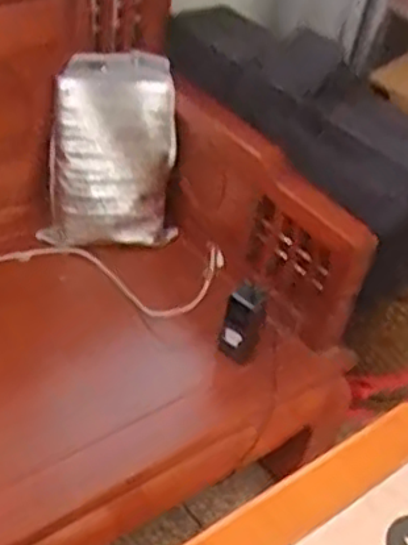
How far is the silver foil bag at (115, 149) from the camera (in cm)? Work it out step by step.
Edge pixels: (107, 53), (107, 244)
Physical size ≈ 33.5 cm
Size in pixels = 244 - 53 = 191 px
Focal length ≈ 770 px
Distance from the camera = focal length × physical size / size in pixels = 770 × 33.5 / 191 = 135.1 cm
